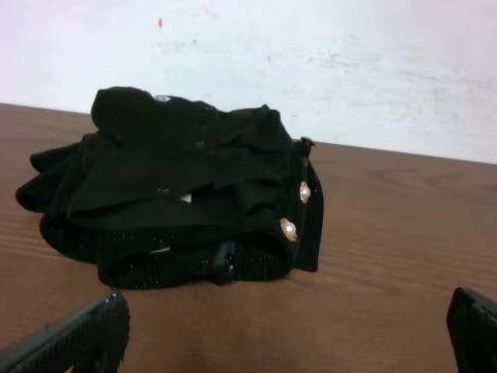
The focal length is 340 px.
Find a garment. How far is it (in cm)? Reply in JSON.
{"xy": [168, 196], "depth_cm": 30.0}
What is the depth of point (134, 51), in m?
0.55
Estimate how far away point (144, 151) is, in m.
0.33
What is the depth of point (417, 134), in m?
0.62
